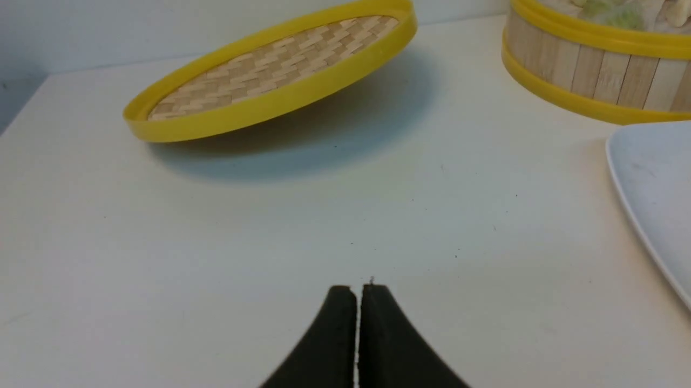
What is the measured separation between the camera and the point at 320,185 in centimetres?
36.3

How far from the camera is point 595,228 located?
0.31 meters

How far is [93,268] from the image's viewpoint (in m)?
0.32

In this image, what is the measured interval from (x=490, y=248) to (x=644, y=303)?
85 millimetres

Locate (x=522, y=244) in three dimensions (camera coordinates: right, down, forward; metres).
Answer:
(0.108, 0.028, 0.302)

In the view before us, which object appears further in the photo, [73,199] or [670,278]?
[73,199]

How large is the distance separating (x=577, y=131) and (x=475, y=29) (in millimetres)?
209

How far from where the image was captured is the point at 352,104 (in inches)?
17.55

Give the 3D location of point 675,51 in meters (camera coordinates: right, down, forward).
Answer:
(0.225, -0.103, 0.336)

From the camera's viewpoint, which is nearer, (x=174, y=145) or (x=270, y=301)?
(x=270, y=301)

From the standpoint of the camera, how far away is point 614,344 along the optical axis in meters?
0.25

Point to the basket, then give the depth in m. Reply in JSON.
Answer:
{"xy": [588, 69], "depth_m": 0.376}

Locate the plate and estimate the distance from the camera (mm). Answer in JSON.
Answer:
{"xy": [655, 194], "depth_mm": 316}

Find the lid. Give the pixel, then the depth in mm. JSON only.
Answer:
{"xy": [273, 69], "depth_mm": 486}

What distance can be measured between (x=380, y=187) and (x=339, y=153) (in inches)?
2.19

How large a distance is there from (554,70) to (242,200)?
10.68 inches

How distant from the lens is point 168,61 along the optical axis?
56.4cm

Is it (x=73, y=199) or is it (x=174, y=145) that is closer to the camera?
(x=73, y=199)

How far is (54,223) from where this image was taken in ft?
1.19

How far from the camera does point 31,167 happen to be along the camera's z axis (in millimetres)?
423
